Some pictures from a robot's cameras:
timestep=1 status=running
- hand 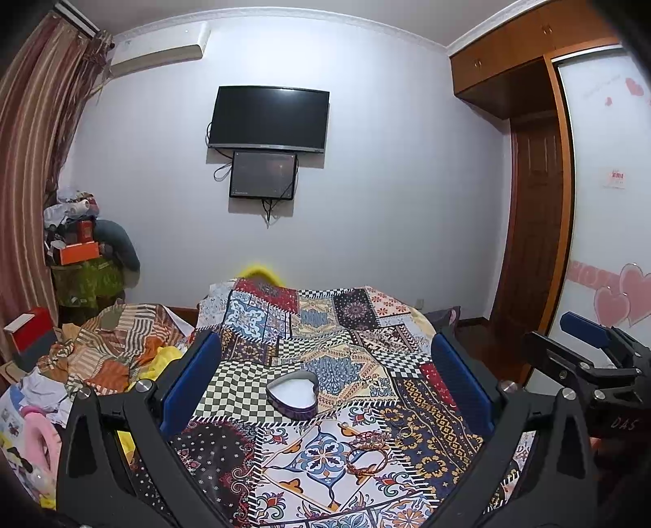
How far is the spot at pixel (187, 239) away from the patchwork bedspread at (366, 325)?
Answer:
Approximately 1.3 metres.
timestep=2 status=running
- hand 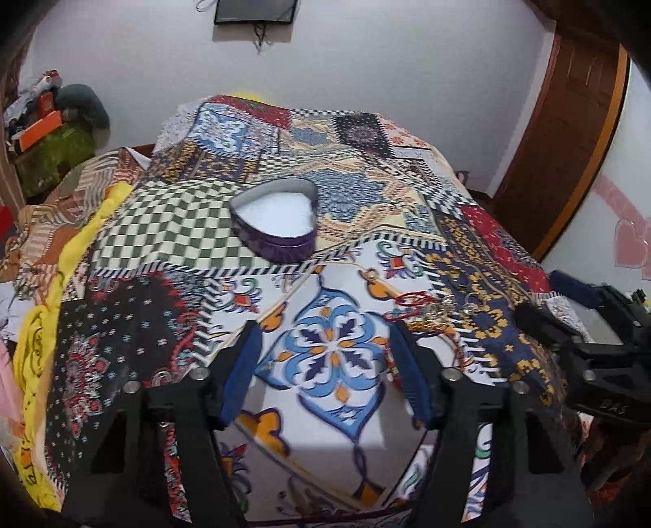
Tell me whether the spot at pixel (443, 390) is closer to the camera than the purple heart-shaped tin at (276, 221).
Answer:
Yes.
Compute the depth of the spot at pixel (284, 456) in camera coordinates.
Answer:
Approximately 0.1 metres.
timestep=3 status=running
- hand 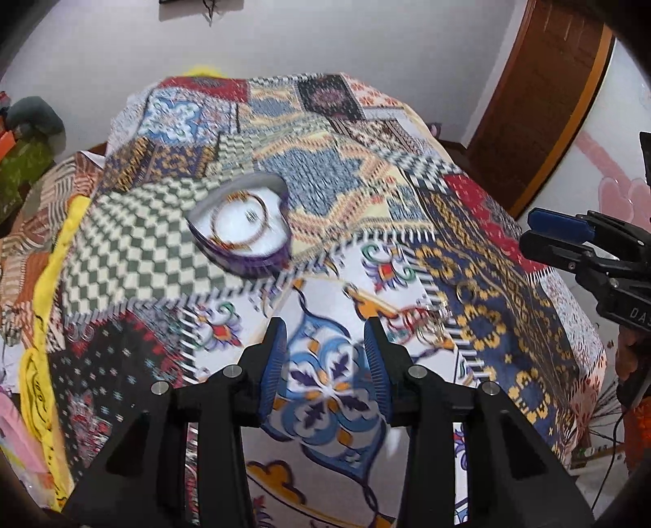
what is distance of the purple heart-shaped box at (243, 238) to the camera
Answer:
Approximately 0.2 metres.
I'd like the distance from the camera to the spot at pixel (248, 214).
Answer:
Approximately 0.2 metres.
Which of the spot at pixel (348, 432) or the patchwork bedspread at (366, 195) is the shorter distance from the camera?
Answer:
The spot at pixel (348, 432).
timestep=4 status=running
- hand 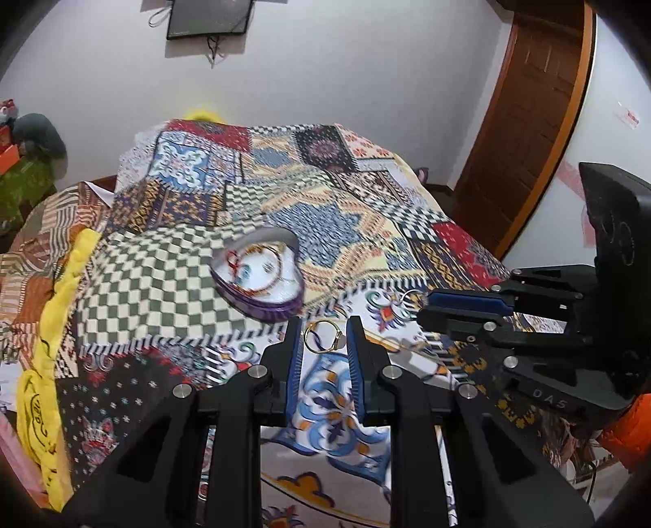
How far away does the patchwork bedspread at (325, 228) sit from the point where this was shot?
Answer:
Approximately 0.3 metres.
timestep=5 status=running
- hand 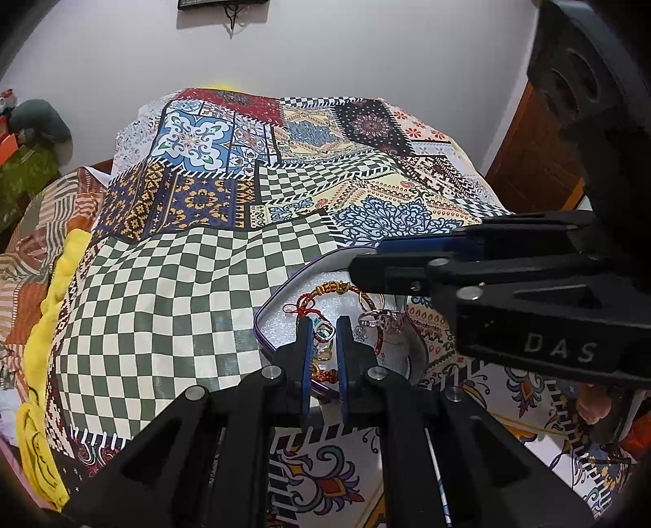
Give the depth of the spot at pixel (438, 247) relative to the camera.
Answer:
Approximately 0.1 metres.
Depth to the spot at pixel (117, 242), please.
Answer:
Approximately 0.2 metres.
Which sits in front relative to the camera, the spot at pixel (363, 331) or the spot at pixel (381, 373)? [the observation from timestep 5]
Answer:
The spot at pixel (381, 373).
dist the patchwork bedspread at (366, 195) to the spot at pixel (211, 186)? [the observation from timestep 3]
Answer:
Approximately 0.2 metres.
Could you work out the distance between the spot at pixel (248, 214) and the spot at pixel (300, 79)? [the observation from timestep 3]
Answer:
Approximately 0.6 metres.
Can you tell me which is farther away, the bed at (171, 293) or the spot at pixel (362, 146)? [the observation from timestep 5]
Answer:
The spot at pixel (362, 146).
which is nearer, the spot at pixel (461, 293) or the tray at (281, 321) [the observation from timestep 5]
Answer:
The spot at pixel (461, 293).
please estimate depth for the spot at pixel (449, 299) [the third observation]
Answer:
Approximately 0.2 metres.
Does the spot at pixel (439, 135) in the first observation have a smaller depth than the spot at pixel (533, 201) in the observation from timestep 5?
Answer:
No.
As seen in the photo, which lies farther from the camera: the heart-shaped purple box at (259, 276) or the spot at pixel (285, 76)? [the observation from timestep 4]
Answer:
The spot at pixel (285, 76).
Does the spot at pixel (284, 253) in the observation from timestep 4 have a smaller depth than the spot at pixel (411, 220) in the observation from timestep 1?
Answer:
Yes.
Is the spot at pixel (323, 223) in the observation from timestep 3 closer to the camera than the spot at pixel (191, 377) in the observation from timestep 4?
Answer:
No.
